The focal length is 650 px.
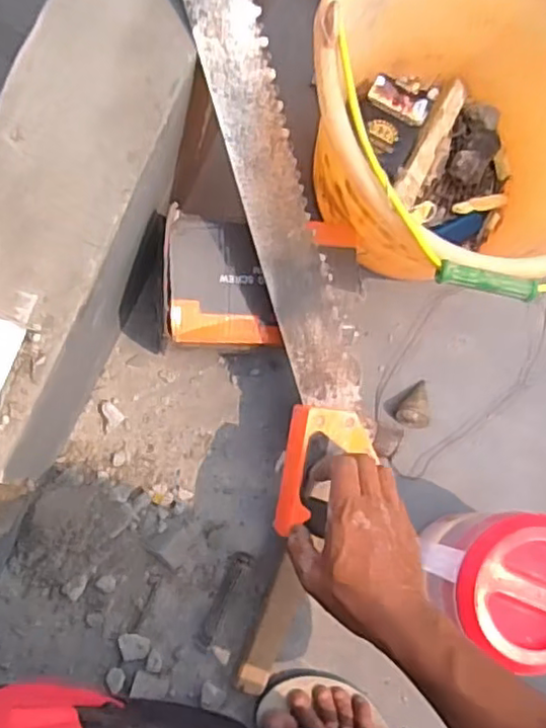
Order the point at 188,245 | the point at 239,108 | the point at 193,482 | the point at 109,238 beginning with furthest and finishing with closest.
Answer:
the point at 193,482, the point at 188,245, the point at 239,108, the point at 109,238

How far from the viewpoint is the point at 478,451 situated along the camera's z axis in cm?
70.9

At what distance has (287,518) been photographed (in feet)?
1.903

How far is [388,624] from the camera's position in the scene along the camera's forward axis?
1.431ft

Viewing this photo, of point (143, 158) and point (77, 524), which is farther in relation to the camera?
point (77, 524)

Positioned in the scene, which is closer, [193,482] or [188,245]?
[188,245]

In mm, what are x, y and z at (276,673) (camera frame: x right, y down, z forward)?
(3, 314, 614)

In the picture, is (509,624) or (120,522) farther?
(120,522)

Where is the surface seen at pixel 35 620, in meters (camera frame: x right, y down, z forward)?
(-0.230, 0.249, 0.595)

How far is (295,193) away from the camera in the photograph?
551 millimetres

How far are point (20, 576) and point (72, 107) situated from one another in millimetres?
407

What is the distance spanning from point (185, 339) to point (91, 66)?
20.8 centimetres

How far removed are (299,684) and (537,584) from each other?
254mm

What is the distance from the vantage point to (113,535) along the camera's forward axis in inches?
24.01

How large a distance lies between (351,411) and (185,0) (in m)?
0.345

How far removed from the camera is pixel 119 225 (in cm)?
46.2

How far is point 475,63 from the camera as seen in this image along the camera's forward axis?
71.3 centimetres

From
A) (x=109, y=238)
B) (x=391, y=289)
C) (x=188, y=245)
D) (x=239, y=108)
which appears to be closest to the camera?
(x=109, y=238)

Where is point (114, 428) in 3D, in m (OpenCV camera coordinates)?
(-0.157, 0.067, 0.641)

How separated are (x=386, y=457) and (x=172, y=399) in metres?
0.225

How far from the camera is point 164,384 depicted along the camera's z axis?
65.7 centimetres

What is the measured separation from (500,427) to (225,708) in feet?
1.380

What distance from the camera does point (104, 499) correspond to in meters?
0.614
